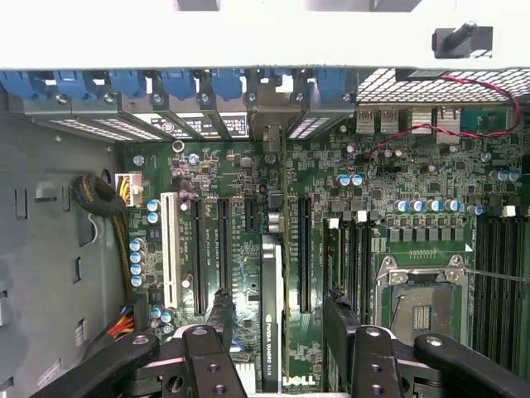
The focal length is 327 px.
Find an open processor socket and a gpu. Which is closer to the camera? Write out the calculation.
Open processor socket: pixel (418, 303), depth ≈ 26.0 cm
Gpu: pixel (272, 281), depth ≈ 18.4 cm
Depths: 18.4 < 26.0
Closer to the camera: gpu
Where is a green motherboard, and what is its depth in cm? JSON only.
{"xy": [413, 177], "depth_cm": 25.5}
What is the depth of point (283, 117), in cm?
15.3
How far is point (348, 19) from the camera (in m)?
0.10
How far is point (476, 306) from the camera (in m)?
0.26
